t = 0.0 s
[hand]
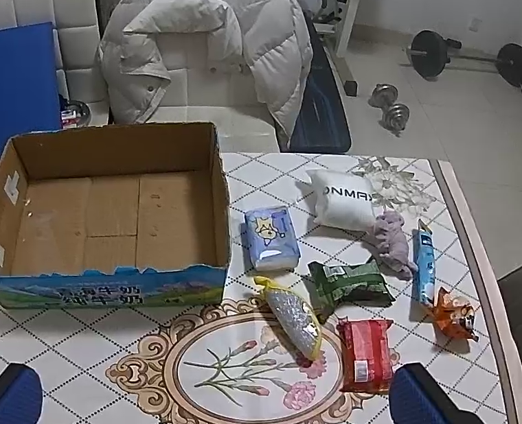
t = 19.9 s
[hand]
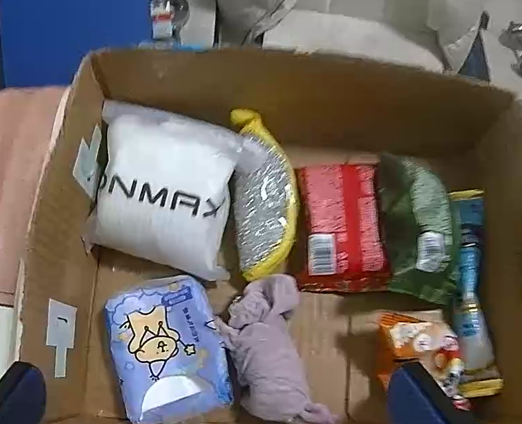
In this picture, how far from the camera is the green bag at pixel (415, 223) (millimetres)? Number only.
288

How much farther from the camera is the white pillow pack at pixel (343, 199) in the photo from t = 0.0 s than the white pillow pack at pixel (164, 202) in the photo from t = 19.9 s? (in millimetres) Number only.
374

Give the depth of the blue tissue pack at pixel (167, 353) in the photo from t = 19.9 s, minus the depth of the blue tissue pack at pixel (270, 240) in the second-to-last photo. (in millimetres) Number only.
-346

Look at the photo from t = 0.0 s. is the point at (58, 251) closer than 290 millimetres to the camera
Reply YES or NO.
NO

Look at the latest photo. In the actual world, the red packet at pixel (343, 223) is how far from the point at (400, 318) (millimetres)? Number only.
80

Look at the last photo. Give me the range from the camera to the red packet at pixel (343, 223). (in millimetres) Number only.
303

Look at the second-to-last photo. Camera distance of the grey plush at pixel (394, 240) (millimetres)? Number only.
633

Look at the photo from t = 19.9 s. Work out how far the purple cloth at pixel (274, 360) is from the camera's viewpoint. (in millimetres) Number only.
254

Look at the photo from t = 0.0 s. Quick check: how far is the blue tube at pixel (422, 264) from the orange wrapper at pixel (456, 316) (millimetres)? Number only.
100

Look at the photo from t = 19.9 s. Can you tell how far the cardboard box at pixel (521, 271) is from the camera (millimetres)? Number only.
270

